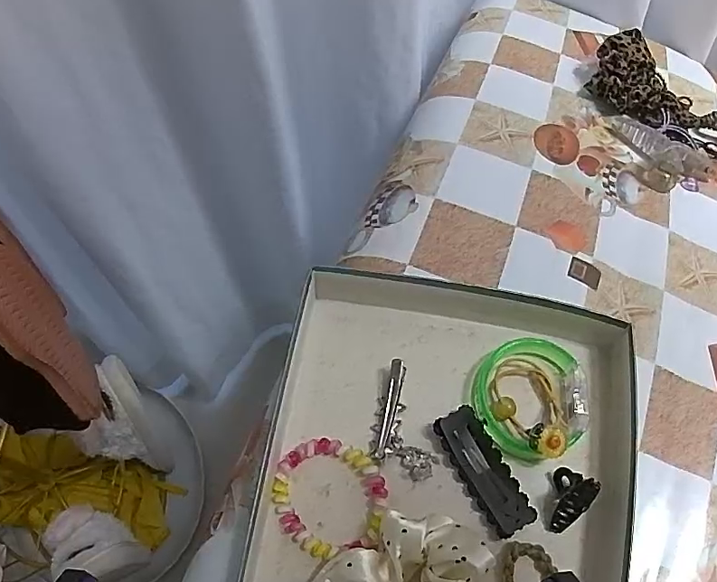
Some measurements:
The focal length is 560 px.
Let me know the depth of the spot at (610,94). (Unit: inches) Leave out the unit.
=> 18.6
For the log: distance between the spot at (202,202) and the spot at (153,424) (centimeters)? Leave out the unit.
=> 34.0
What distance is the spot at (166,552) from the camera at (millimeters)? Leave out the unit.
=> 753
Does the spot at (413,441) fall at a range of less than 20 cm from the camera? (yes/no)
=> No.
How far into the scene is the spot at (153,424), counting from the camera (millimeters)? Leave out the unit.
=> 770
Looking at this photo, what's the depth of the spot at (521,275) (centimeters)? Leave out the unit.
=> 39.0
